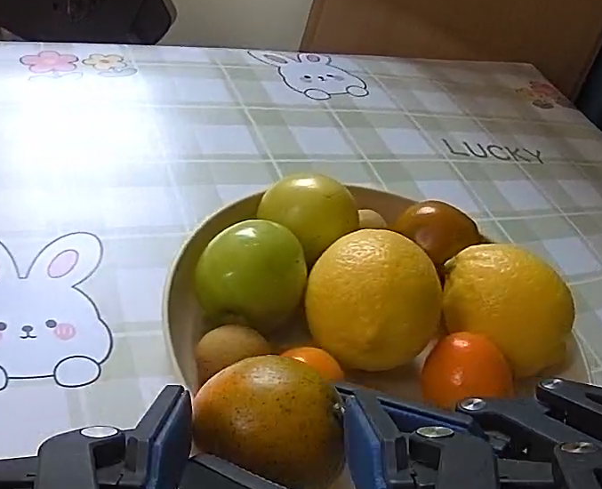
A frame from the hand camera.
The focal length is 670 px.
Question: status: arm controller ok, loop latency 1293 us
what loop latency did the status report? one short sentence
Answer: The reported loop latency is 1293 us.

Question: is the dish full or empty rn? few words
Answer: full of fruit

Question: Distance of the orange-green fruit at column 269, row 428 relative to the bowl at column 182, row 286 (cm)? No need to be exact. Say it as you would aloud.
Answer: Thirteen centimetres.

Question: Tell me how far into the scene the point at column 218, row 330 sits, measured from the camera. Report lengths in cm. No need to be exact. Say it as you would aloud.
Answer: Twenty-five centimetres.

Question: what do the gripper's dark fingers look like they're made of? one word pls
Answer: Plastic

Question: what is distance between the point at column 19, row 175 and the point at column 180, row 164
Report lengths in cm. No need to be exact. Say it as you would aloud.
Answer: Nine centimetres.

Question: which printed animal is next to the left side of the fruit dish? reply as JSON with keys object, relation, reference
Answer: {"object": "printed bunny", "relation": "next to", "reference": "fruit dish"}

